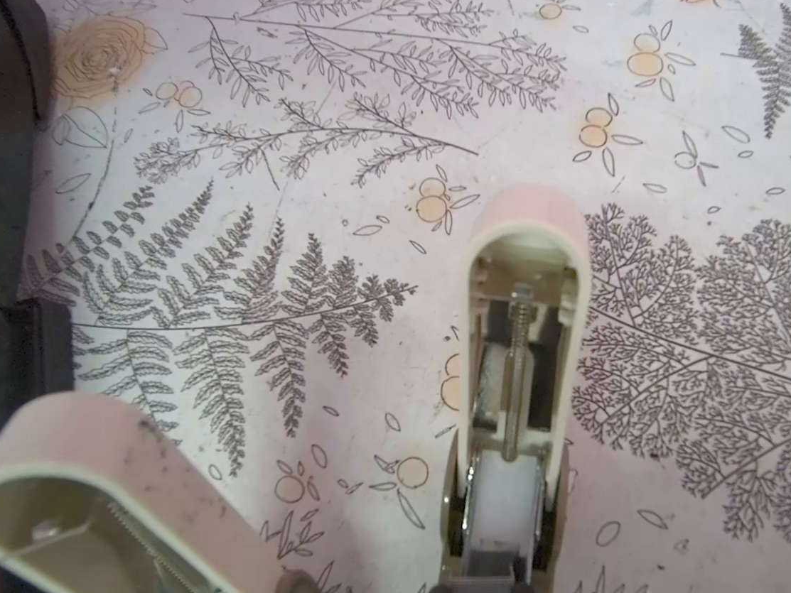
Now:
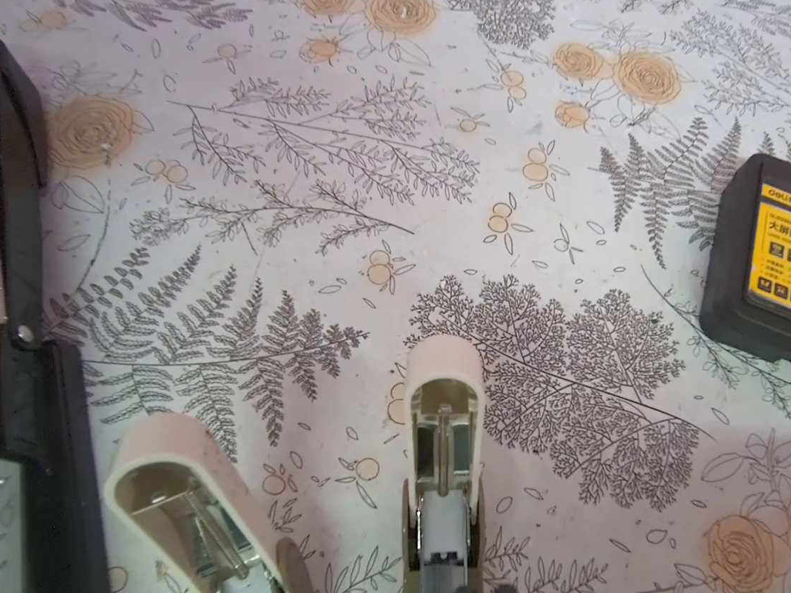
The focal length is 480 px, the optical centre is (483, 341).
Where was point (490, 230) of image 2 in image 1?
[583, 145]
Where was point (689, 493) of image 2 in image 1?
out of view
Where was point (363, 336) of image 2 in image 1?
[409, 290]
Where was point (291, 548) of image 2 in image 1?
[299, 585]
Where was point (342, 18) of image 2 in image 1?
out of view
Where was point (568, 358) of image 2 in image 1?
[701, 320]
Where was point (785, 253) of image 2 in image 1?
out of view
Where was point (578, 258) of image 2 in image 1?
[712, 178]
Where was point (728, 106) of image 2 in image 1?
out of view
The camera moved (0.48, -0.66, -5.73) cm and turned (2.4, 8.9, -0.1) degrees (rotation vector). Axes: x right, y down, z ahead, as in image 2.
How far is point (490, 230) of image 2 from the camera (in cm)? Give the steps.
Match in image 1: (583, 145)
Lens distortion: small, but non-square pixels can throw off triangulation
Depth ≈ 22.8 cm
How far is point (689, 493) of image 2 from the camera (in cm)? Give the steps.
Match in image 1: out of view, so can't triangulate
Depth ≈ 19.2 cm
